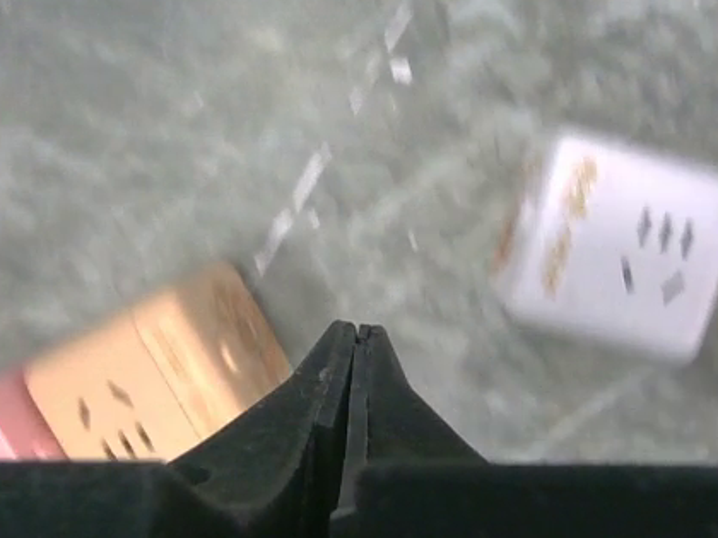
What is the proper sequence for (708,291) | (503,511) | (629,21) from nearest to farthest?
1. (503,511)
2. (708,291)
3. (629,21)

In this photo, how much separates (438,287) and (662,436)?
0.100 metres

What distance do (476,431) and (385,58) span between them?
14.0 cm

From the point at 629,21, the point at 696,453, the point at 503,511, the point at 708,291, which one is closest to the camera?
the point at 503,511

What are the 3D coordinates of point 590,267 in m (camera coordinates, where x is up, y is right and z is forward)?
(0.001, 0.066, 0.208)

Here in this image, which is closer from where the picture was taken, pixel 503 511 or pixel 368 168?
pixel 503 511

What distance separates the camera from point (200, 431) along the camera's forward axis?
21.8 cm

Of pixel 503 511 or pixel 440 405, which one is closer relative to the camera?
pixel 503 511

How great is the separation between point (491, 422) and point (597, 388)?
4.1 cm

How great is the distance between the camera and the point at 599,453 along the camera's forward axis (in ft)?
0.904

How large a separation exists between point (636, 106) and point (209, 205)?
0.157m

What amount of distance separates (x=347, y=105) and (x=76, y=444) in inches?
5.58

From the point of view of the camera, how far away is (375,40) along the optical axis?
25.9 centimetres

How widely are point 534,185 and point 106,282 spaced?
0.521ft

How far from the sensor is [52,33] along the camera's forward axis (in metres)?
0.265

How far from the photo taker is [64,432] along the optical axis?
225 millimetres

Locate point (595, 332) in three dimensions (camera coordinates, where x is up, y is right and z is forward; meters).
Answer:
(-0.018, 0.069, 0.213)

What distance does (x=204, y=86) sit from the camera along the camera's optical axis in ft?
0.867

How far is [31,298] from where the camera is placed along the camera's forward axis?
0.280m

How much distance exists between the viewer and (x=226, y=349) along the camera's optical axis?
0.222m

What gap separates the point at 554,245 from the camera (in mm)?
208

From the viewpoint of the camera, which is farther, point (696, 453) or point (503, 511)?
point (696, 453)

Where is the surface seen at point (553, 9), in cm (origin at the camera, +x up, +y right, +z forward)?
(9.1, 6.8, 25.3)
